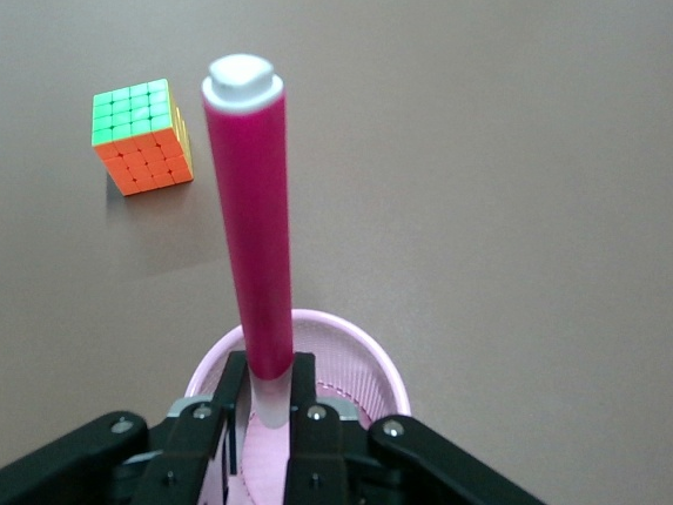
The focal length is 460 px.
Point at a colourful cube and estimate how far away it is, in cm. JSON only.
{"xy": [139, 137], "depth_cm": 33.5}
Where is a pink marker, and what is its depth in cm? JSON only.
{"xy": [243, 93], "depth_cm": 7.3}
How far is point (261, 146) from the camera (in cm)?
7.9
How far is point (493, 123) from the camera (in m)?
0.388
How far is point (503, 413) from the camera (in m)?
0.259
